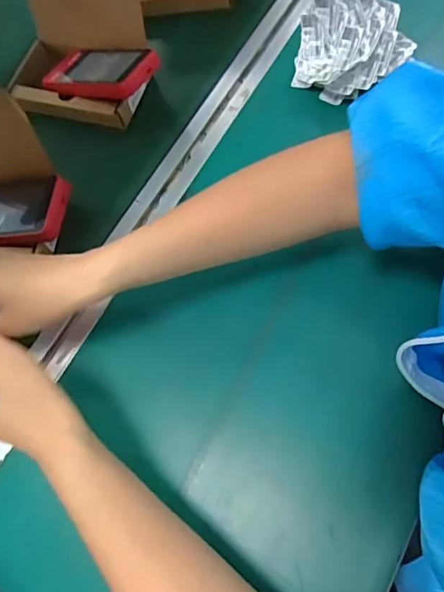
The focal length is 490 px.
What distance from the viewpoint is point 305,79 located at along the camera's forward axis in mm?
507

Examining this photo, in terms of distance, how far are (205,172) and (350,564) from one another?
37.4cm

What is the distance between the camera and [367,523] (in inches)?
13.90

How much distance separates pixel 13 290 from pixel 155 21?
40.1 centimetres

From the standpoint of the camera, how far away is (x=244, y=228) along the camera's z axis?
0.36 meters

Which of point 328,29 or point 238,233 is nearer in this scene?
point 238,233

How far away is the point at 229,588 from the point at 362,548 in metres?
0.11

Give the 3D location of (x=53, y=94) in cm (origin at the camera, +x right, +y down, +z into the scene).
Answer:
(-17.3, -21.0, 52.9)

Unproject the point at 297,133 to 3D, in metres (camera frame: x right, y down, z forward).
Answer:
(0.080, -0.170, 0.511)

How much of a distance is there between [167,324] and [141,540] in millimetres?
187

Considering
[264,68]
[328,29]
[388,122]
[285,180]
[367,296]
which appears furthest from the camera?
[264,68]

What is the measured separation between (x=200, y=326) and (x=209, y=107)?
0.832 feet

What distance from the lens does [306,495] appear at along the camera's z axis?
0.37 metres

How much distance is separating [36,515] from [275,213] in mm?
301

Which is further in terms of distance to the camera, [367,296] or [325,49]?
[325,49]

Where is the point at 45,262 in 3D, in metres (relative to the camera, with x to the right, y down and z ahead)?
(-0.130, -0.025, 0.377)

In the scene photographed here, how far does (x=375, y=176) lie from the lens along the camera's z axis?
0.977 ft

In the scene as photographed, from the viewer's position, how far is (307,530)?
358 millimetres

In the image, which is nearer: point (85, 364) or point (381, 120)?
point (381, 120)

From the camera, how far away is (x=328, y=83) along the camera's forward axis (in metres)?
0.49

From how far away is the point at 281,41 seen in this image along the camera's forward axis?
55.2 centimetres

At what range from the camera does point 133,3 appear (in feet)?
1.66

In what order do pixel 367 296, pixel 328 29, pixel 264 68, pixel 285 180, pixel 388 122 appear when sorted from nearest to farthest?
pixel 388 122
pixel 285 180
pixel 367 296
pixel 328 29
pixel 264 68
